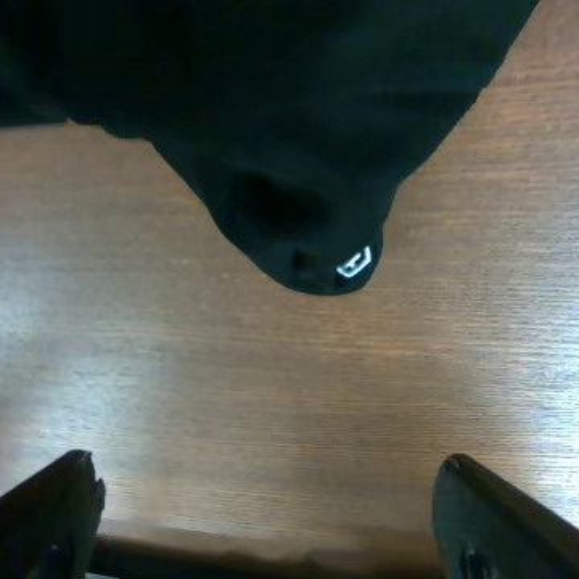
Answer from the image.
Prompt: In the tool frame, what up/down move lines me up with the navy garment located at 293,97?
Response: It's 57 millimeters up.

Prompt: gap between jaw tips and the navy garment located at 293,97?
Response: Around 122 millimeters, I'd say.

